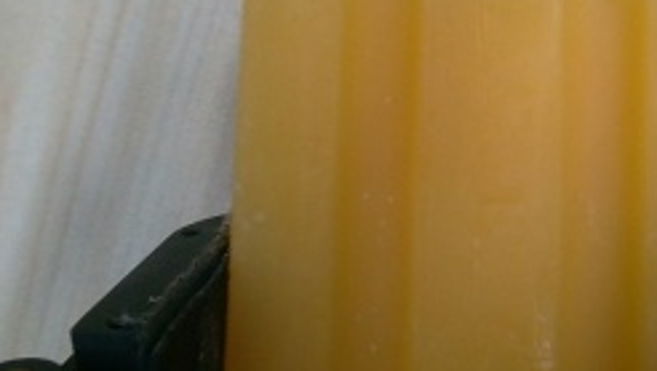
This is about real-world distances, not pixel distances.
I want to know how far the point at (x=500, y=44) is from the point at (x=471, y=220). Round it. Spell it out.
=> Two centimetres.
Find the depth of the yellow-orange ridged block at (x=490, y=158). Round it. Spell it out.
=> Seven centimetres.
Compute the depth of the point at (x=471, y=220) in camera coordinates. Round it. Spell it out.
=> Seven centimetres.
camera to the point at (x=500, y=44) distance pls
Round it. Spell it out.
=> Seven centimetres.
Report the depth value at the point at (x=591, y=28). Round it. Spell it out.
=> Seven centimetres.
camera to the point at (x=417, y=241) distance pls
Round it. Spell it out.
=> Seven centimetres.
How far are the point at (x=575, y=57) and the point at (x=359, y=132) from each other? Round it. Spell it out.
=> Three centimetres.
